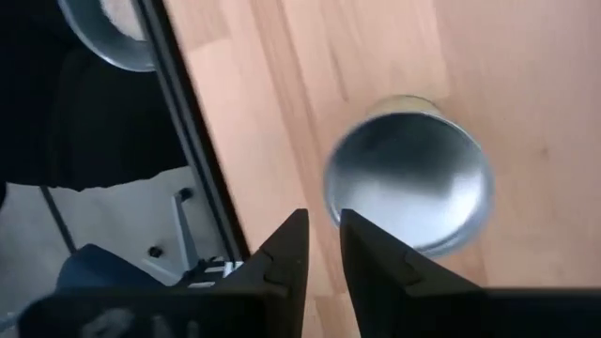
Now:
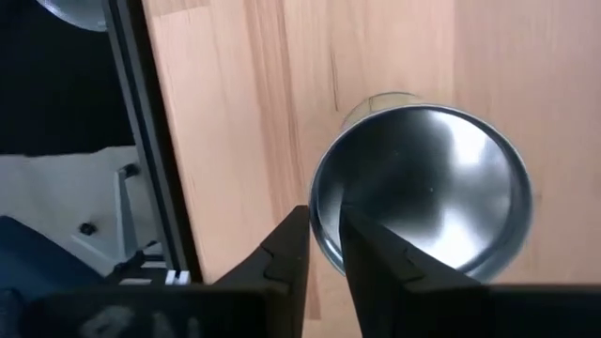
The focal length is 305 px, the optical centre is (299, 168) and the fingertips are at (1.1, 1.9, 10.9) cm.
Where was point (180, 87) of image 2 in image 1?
[217, 109]
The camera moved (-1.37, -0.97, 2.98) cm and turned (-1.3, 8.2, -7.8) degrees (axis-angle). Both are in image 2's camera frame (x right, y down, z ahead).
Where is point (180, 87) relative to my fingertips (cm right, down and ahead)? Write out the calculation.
Same point in image 1: (217, 109)
Lens distortion: small
Without the rotation = (217, 109) rotated by (1.3, -8.2, 7.8) degrees = (178, 84)
Disparity in y = 84 - 87 = -3 px, too small to triangulate
Estimated depth ≈ 20.7 cm
Right of the camera = (x - centre x) · depth / focal length = (180 - 299) · 20.7 / 305 = -8.1 cm
Down from the camera = (y - centre y) · depth / focal length = (87 - 168) · 20.7 / 305 = -5.5 cm
From the fingertips = (right, down, depth) - fingertips = (-8.1, -5.5, 20.7) - (1.1, 1.9, 10.9) = (-9.2, -7.4, 9.8) cm
Is that point where the fingertips would close? no
